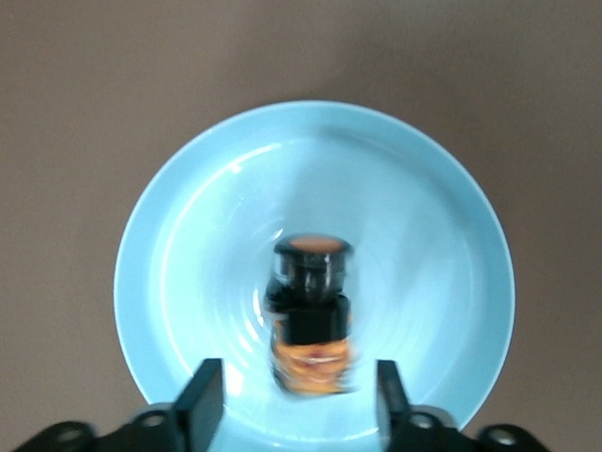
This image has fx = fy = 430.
Can you tell how far the light-blue plate at pixel (x=434, y=228) is from the camera in centimeters?
Answer: around 20.1 cm
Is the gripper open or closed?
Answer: Open
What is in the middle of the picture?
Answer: It is a small clear container with a black top and orange contents.
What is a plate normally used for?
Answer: Serving or holding food
distance from camera to the spot at (x=69, y=393) in centimeters?
Answer: around 23.7 cm
The spot at (x=415, y=123) is how far from the camera in centimeters?
Answer: around 20.6 cm
